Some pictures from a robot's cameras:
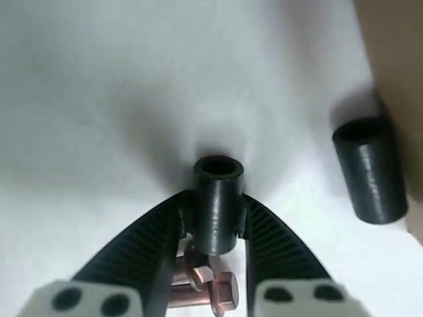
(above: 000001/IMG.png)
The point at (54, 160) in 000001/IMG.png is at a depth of 149 millimeters.
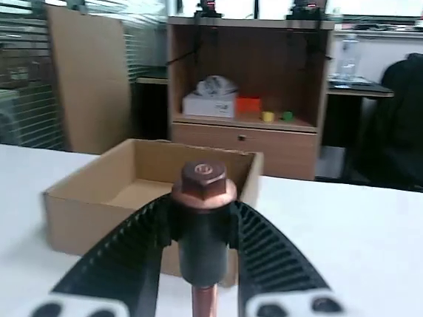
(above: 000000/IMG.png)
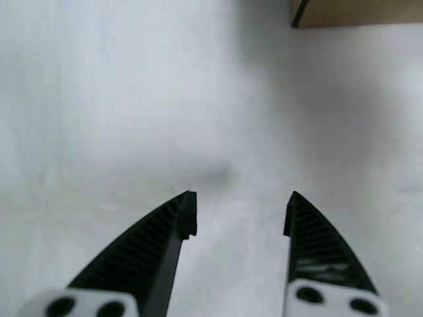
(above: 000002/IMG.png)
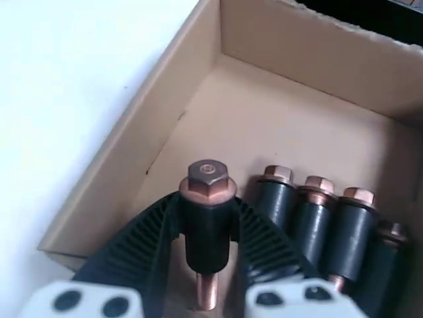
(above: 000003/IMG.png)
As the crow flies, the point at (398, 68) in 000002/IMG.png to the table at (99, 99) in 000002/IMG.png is 163 millimeters.
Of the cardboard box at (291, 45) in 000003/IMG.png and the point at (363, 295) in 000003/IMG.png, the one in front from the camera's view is the point at (363, 295) in 000003/IMG.png.
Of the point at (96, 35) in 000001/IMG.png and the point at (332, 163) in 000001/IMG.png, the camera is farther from the point at (332, 163) in 000001/IMG.png.
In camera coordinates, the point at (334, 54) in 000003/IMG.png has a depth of 173 millimeters.
